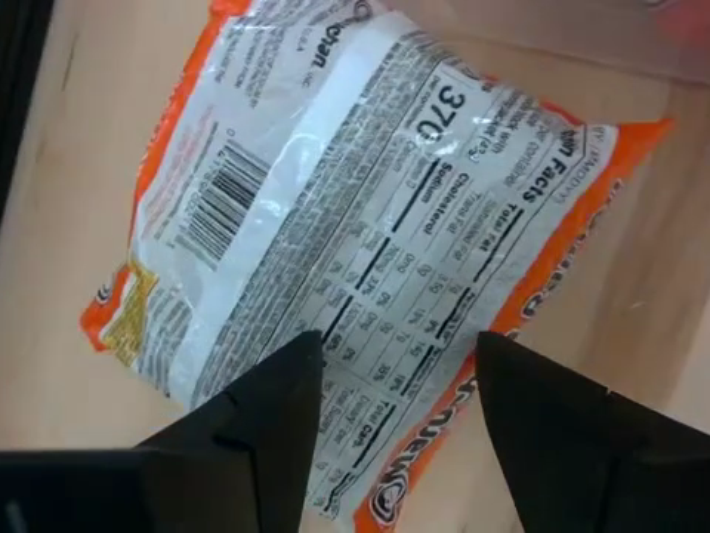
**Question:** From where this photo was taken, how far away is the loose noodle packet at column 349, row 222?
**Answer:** 10.6 centimeters

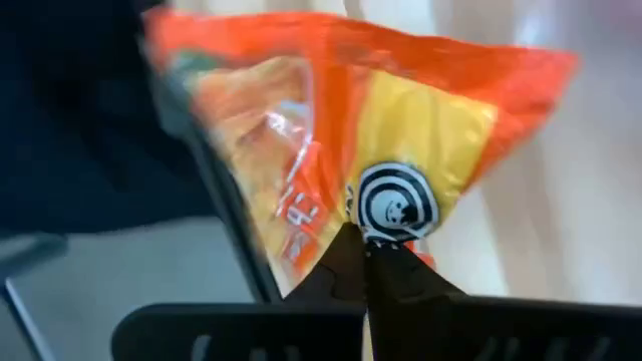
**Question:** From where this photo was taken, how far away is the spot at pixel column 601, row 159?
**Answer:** 16.5 centimeters

